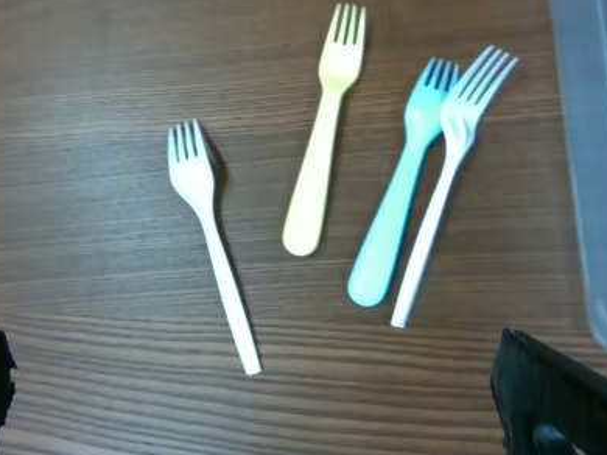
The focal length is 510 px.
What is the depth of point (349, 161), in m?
0.319
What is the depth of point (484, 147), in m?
0.303
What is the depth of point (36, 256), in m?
0.356
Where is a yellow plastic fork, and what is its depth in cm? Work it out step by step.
Location: (344, 36)
Edge pixels: (294, 254), (354, 6)
Apparent span = √((354 - 294)² + (254 - 6)²) = 255 px
True span ≈ 16.5 cm
Distance from the camera = focal length × true span / apparent span = 510 × 16.5 / 255 = 33.0 cm
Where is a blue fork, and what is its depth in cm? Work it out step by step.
Location: (372, 270)
Edge pixels: (362, 304), (443, 61)
Apparent span = √((443 - 362)² + (304 - 61)²) = 256 px
True span ≈ 15.7 cm
Distance from the camera = focal length × true span / apparent span = 510 × 15.7 / 256 = 31.3 cm
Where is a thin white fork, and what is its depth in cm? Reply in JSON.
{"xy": [473, 91], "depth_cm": 30.1}
